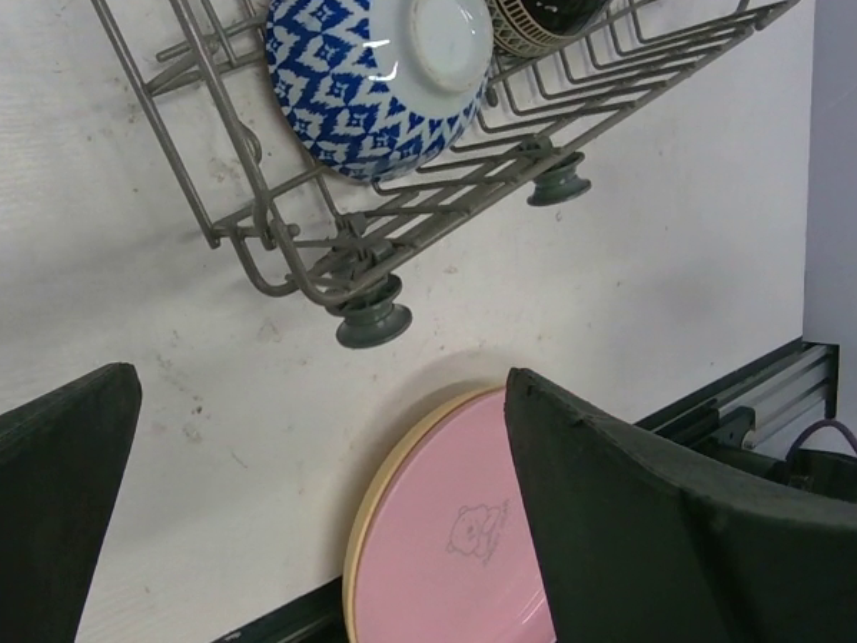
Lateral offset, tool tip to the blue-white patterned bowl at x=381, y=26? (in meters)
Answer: My estimate is 0.019 meters to the right.
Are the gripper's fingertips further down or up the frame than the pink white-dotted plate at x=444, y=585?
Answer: In the frame, the gripper's fingertips appear further up.
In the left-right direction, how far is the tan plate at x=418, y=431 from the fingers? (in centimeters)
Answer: 4.5 centimeters to the right.
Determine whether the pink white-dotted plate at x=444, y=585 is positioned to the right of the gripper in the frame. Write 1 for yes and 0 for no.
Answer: 1
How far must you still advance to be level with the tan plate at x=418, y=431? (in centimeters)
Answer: Still 7.5 centimeters.
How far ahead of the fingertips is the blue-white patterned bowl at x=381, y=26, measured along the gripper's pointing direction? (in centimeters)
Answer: Close to 16.7 centimeters.
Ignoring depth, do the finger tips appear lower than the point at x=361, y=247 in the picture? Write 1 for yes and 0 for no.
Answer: 1.
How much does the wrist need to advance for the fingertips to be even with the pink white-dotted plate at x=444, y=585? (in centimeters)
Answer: The pink white-dotted plate at x=444, y=585 is 2.6 centimeters ahead.
